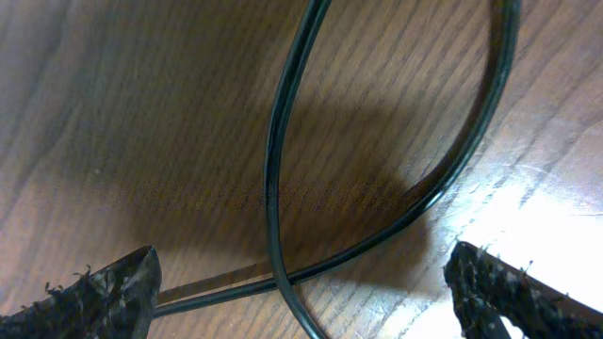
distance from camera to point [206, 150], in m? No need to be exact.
0.12
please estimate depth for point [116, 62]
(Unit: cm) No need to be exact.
13
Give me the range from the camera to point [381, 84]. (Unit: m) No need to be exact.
0.11
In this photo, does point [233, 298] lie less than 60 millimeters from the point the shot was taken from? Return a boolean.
false
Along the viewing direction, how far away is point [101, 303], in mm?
70
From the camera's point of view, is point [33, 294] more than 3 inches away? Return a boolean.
true
